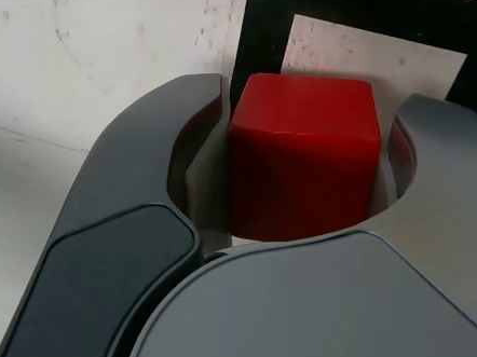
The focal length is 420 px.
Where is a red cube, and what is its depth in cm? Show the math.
Pixel: (303, 134)
Opposite edges: (229, 157), (378, 157)
Span in the image = 378 − 229 = 149 px
Actual span ≈ 3.8 cm
Distance = focal length × actual span / span in the image = 420 × 3.8 / 149 = 10.7 cm
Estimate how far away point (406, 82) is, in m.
0.15
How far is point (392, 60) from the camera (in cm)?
14.9
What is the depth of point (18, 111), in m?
0.21
